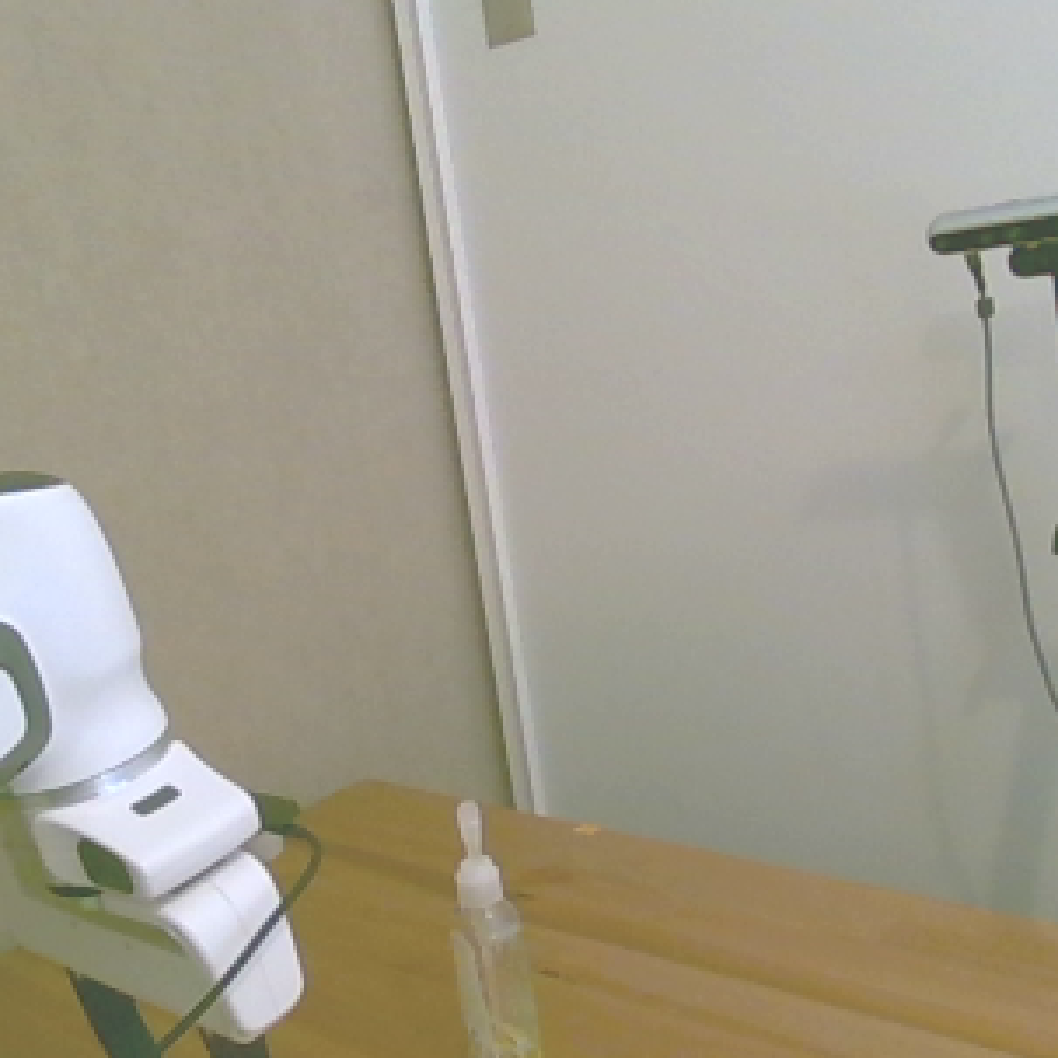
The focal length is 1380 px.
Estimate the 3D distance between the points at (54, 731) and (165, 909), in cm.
8.9
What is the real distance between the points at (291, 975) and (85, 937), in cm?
12.3
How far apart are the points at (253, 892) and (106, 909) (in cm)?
9.2
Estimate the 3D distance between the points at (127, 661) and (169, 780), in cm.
5.7
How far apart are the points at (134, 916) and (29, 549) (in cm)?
17.8
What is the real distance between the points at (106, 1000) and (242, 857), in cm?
15.7
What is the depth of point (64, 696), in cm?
58.4
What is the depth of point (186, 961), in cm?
61.1
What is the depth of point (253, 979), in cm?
59.9
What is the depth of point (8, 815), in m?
0.61
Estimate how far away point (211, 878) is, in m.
0.60
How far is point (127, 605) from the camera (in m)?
0.61
